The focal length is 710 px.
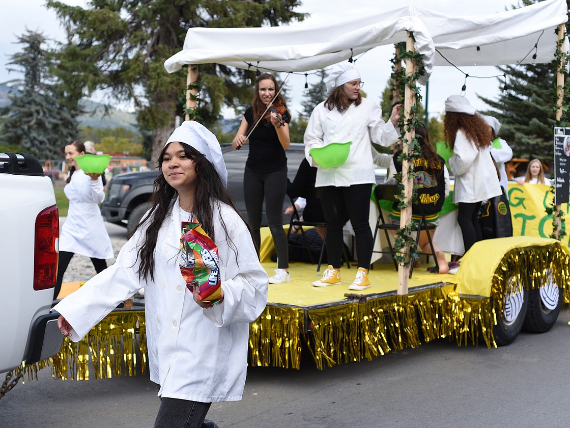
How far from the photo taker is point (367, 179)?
5.82m

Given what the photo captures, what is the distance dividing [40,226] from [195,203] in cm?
84

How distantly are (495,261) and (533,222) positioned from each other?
319cm

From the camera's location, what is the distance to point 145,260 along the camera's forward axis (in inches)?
114

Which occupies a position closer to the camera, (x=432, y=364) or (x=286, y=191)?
(x=432, y=364)

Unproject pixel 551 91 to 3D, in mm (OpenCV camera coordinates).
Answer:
(2755, -1260, 7301)

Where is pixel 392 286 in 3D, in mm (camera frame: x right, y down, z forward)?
(893, 598, 5854)

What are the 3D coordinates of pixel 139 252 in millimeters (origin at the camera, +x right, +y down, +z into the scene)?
(-606, 162, 2928)

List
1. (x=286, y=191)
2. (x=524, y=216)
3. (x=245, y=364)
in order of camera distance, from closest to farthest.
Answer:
(x=245, y=364)
(x=286, y=191)
(x=524, y=216)

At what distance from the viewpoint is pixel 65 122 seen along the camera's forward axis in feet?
187

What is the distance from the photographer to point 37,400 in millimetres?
4753

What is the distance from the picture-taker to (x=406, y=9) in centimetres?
531

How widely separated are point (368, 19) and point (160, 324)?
3.48 metres

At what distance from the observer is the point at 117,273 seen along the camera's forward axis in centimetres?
295

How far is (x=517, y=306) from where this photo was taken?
20.4 feet

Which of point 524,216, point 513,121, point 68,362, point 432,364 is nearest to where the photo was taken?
point 68,362

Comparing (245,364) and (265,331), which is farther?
(265,331)

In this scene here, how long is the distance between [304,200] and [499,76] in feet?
8.09

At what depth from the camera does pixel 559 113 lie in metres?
7.42

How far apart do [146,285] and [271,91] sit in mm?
3260

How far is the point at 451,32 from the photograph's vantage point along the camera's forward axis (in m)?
5.79

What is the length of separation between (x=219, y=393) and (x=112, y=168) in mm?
34444
